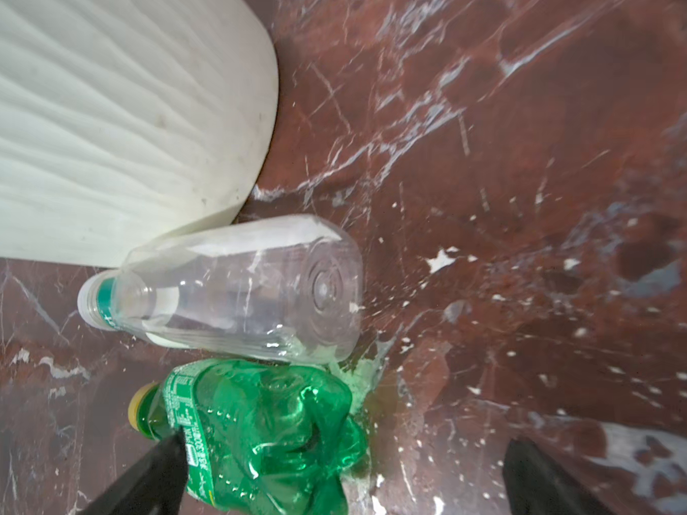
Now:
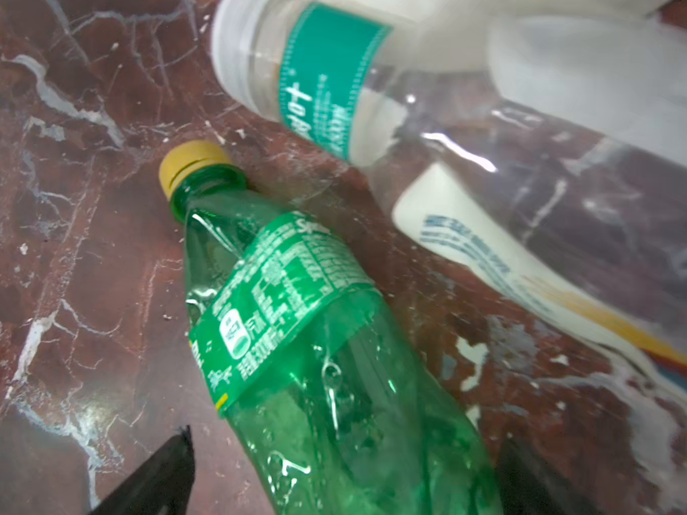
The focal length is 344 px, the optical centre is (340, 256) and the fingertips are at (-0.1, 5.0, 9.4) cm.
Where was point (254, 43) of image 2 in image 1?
[91, 306]
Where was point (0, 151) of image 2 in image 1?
[39, 419]
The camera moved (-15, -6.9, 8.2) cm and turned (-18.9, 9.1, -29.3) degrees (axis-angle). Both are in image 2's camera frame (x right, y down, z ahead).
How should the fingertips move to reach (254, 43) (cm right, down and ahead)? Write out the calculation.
Match in image 1: (91, 306)
Lens distortion: small
Corrected for the turn = (91, 306) rotated by (18.9, -9.1, 29.3) degrees = (15, 19)
Parallax in x = 15 - 254 = -239 px
Pixels from centre = 15 - 340 = -325 px
Depth = (focal length * move right - pixels from centre * move ahead) / parallax = (344 * (-15) - (-325) * 8.2) / (-239) = (-5160 - (-2665)) / (-239) = -2495 / (-239) = 10.4 cm
Right of the camera ≈ -2.6 cm
Down from the camera ≈ -6.0 cm
Offset = (right, down, depth) - fingertips = (-2.6, -6.0, 10.4) - (-0.1, 5.0, 9.4) = (-2.5, -11.0, 1.0) cm
Between the fingers? no
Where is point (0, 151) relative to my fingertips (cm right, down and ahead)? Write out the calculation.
Match in image 1: (39, 419)
Lens distortion: small
Corrected for the turn = (39, 419) rotated by (18.9, -9.1, 29.3) degrees = (-83, 114)
Parallax in x = -83 - 0 = -83 px
Pixels from centre = -83 - 340 = -423 px
Depth = (focal length * move right - pixels from centre * move ahead) / parallax = (344 * (-15) - (-423) * 8.2) / (-83) = (-5160 - (-3468.6)) / (-83) = -1691.4 / (-83) = 20.4 cm
Right of the camera ≈ -20.2 cm
Down from the camera ≈ -5.9 cm
Offset = (right, down, depth) - fingertips = (-20.2, -5.9, 20.4) - (-0.1, 5.0, 9.4) = (-20.1, -10.9, 11.0) cm
Between the fingers? no
